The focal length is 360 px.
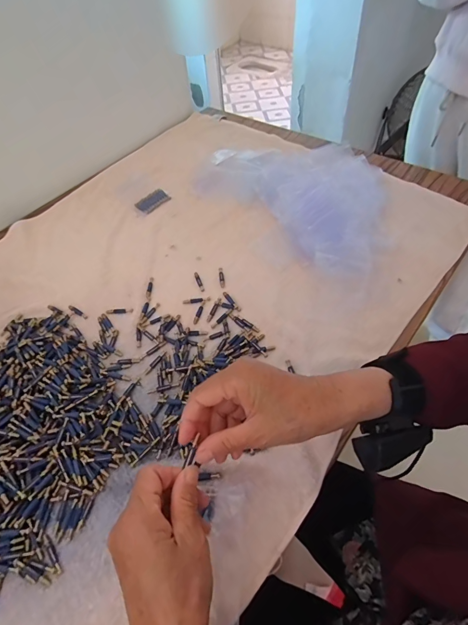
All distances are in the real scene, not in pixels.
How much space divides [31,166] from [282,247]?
456 mm

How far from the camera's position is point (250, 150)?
0.72 meters

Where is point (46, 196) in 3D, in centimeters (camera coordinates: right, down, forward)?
(-34.2, -21.2, 65.7)

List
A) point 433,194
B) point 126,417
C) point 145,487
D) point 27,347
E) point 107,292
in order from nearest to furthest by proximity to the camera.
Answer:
point 145,487 < point 126,417 < point 27,347 < point 107,292 < point 433,194

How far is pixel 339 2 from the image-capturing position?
3.978 feet

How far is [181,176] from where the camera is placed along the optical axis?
70.8 centimetres

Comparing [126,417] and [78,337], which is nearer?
[126,417]

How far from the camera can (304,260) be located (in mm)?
539

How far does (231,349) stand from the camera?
456mm

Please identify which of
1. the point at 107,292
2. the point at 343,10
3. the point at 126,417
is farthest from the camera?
the point at 343,10

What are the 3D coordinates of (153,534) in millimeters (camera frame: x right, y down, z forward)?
(-53, 145, 236)

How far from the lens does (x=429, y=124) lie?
0.69m

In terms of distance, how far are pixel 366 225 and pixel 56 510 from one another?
0.54 metres

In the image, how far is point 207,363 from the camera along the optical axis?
0.44 meters

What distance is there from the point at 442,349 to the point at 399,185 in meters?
0.41

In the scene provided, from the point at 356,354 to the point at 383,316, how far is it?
75mm

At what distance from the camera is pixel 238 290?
524 millimetres

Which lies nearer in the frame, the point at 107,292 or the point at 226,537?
the point at 226,537

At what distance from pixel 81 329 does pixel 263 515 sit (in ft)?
1.10

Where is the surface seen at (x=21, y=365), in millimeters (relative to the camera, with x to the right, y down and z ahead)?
(-268, 67, 454)

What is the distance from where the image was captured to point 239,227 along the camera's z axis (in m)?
0.61

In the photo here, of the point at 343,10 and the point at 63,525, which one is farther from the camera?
the point at 343,10

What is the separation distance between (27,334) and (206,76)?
2.02m
